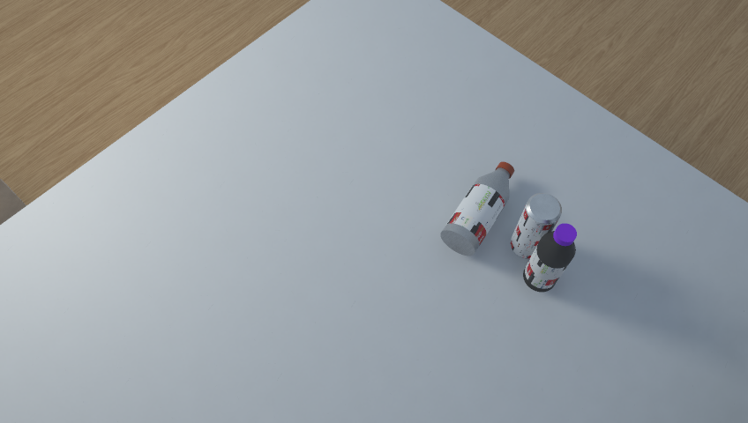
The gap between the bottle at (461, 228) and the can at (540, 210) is 3.5 cm.
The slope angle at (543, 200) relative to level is 0°.
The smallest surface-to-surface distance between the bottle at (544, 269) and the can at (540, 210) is 0.5 cm.
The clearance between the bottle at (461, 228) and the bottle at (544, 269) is 7.9 cm.
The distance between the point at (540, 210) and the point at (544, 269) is 9.0 cm.
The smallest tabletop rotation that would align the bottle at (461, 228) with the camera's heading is 32°.
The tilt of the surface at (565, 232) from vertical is 90°.
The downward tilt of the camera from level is 62°.
